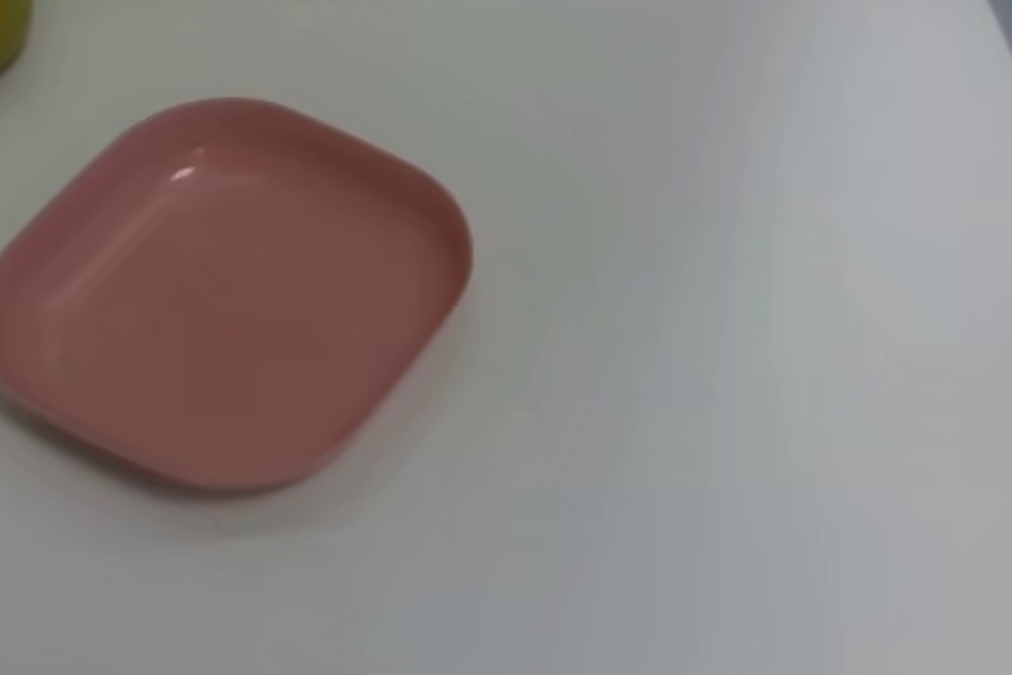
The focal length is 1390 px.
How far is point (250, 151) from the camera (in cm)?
48.4
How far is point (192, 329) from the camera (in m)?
0.451
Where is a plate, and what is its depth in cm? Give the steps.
Pixel: (209, 310)
Edge pixels: (49, 204), (398, 378)
Size in pixels = sqrt((398 - 49)^2 + (378 - 204)^2) = 390 px
Real size ≈ 13.1 cm
Depth = focal length * real size / size in pixels = 1390 * 13.1 / 390 = 46.7 cm
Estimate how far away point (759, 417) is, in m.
0.431
